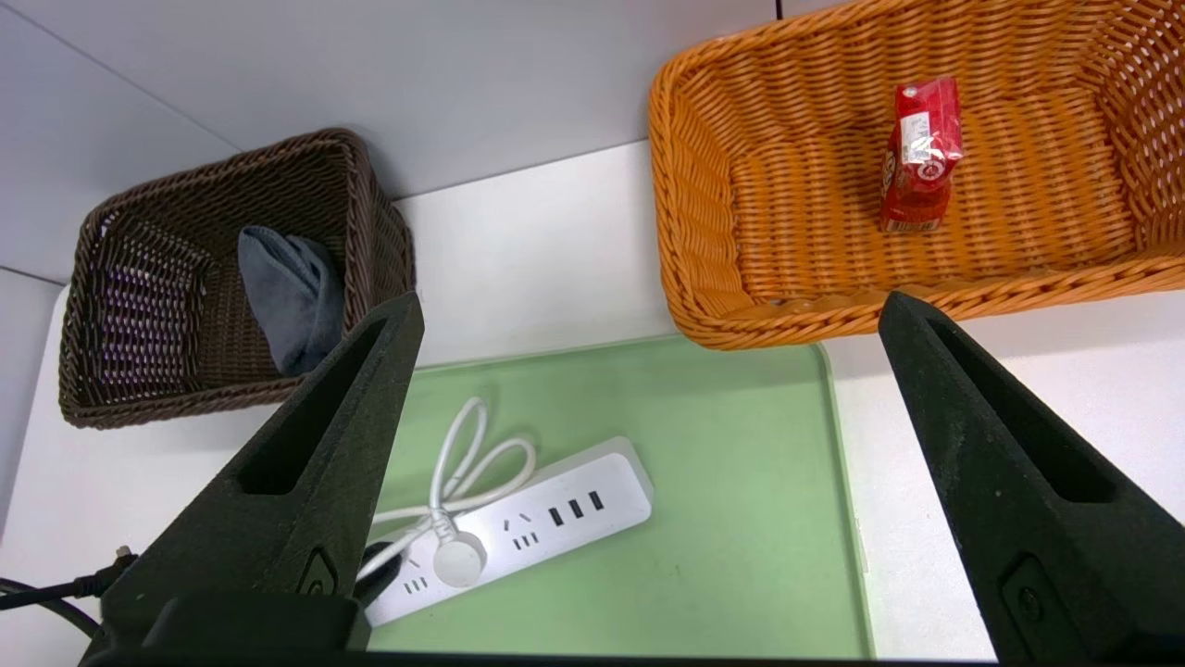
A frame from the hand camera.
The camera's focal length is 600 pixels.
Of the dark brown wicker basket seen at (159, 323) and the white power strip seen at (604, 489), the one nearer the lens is the white power strip.
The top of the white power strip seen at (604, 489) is 4.3 cm above the table.
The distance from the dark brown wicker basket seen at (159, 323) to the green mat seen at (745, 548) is 54.1 cm.
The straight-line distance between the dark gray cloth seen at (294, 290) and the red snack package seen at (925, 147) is 44.4 cm.
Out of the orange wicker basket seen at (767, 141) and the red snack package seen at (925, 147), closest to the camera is the red snack package.
